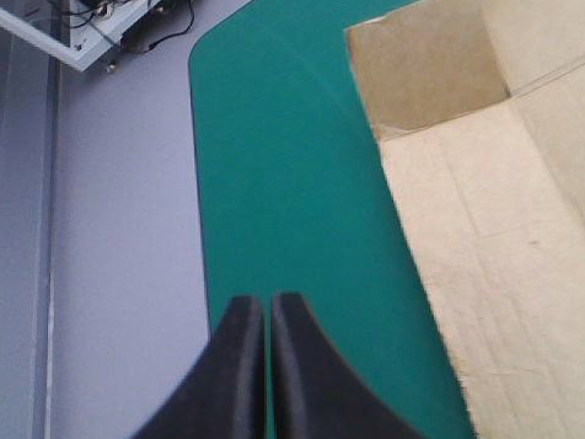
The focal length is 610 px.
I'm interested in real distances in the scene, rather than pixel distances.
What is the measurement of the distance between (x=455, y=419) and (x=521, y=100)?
0.212 m

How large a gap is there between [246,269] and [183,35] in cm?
192.8

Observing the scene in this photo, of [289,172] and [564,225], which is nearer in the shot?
[564,225]

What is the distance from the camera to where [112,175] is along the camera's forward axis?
220.4 cm

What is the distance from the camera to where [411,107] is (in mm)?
437

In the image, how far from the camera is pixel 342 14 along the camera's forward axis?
0.554 m

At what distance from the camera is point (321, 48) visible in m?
0.554

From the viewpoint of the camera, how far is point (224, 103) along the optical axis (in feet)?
2.014

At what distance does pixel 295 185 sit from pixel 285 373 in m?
0.431

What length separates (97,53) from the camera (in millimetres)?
2378

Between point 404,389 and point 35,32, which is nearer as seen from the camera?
point 404,389

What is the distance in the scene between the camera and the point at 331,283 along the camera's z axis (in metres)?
0.463

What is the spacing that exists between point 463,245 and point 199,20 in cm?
208.6

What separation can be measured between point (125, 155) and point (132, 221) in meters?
0.297

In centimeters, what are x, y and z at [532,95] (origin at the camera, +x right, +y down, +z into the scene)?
(16.1, -8.4, 41.6)

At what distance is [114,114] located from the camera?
92.21 inches

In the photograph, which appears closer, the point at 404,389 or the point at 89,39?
the point at 404,389

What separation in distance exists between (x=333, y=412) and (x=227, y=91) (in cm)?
56.5

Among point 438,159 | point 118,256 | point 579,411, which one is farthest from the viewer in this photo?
point 118,256

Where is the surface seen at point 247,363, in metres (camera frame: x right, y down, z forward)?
(-0.007, 0.021, 0.091)

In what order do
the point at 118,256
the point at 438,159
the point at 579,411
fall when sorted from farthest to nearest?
the point at 118,256 → the point at 438,159 → the point at 579,411

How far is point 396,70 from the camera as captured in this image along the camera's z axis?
16.94 inches

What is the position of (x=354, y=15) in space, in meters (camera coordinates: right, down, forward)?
(0.056, -0.185, 0.544)
